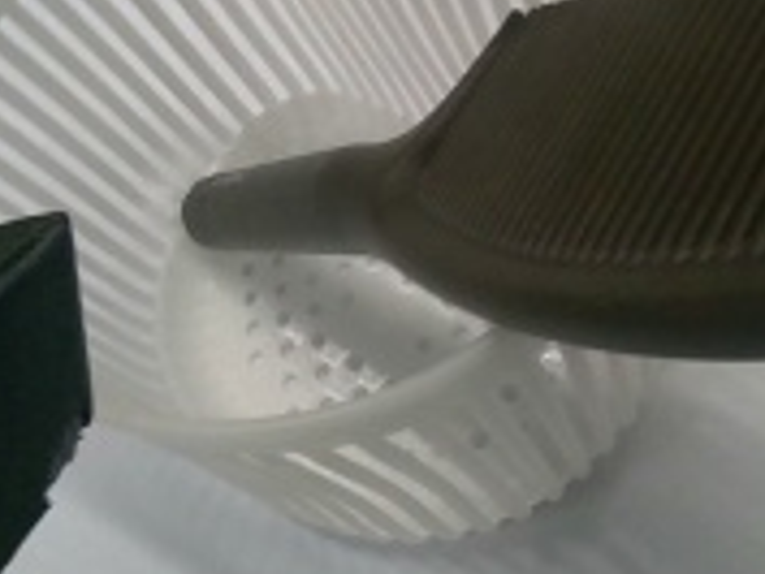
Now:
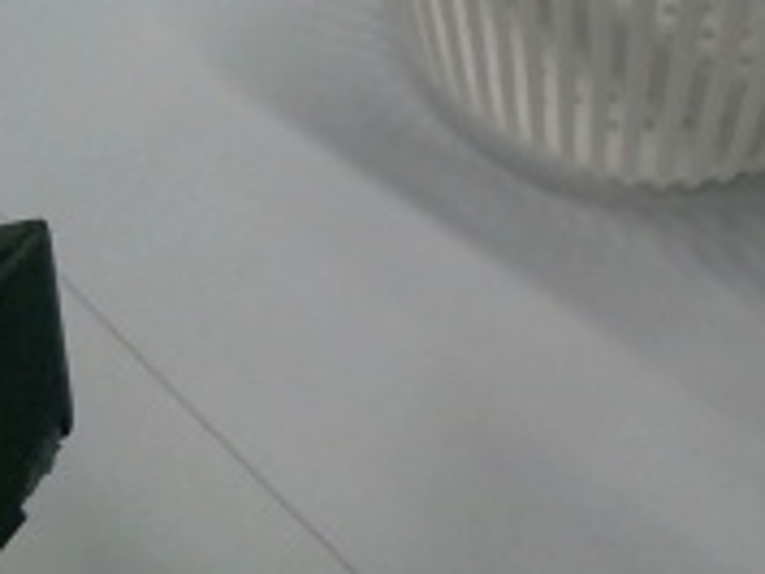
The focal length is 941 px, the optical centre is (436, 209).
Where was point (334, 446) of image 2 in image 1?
out of view
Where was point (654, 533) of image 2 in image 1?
out of view
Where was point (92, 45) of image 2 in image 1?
out of view
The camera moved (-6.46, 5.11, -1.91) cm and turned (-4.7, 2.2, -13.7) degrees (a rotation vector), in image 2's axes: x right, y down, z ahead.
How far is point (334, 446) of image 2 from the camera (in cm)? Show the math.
Match in image 1: out of view, so can't triangulate
Depth ≈ 19.6 cm
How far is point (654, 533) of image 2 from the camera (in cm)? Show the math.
Match in image 1: out of view, so can't triangulate
Depth ≈ 17.9 cm
